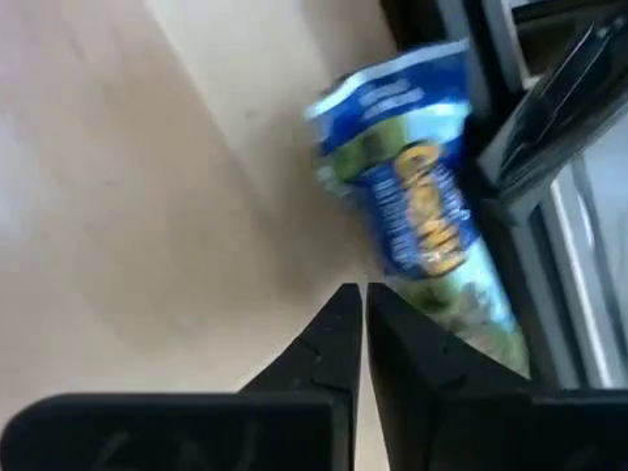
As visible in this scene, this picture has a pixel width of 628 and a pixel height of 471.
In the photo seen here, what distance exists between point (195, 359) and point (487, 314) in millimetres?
72

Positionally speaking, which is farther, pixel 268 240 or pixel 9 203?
pixel 268 240

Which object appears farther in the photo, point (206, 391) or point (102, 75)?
point (206, 391)

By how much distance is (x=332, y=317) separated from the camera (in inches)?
3.31

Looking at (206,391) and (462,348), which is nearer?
(462,348)

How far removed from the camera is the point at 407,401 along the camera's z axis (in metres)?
0.071

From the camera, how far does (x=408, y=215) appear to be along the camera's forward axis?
94 millimetres

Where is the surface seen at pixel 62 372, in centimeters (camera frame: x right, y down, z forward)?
(-5.4, 2.9, 9.3)

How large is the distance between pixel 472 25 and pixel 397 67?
0.024 m

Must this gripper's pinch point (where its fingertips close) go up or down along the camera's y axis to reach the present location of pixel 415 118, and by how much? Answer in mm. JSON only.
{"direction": "up", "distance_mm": 43}

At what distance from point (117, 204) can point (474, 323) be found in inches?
3.38

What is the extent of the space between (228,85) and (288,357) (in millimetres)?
62

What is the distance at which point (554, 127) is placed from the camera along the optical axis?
102 mm

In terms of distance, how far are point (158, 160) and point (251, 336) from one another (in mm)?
49

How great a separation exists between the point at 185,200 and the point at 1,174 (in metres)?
0.034

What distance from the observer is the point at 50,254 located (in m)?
0.088

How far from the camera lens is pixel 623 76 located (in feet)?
0.323

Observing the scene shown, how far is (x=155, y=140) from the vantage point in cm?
9.2

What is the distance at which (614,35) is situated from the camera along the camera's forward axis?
4.11 inches

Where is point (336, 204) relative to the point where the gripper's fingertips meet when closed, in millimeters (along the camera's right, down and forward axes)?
(-9, -27, 4)

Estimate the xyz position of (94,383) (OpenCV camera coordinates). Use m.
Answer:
(-0.049, 0.033, 0.096)

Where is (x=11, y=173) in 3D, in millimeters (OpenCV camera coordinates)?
(-58, -12, 83)

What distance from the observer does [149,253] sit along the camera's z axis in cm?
9.6

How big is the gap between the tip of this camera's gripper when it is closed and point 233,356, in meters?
0.038

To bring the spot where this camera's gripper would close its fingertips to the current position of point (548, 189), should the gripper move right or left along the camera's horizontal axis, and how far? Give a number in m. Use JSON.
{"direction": "right", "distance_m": 0.052}
